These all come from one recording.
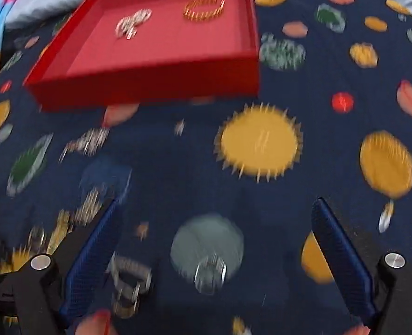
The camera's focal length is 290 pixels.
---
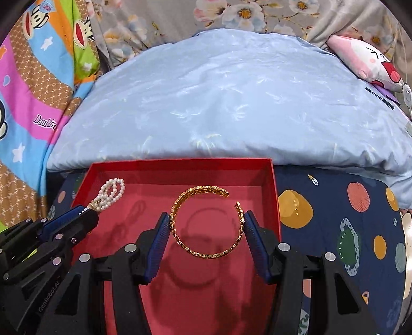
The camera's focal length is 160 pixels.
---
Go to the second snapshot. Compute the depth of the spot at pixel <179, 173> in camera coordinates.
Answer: 0.190 meters.
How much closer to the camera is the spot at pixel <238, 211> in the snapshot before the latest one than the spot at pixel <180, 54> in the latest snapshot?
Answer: 0.363 meters.
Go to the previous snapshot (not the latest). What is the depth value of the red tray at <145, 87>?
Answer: 0.252 meters.
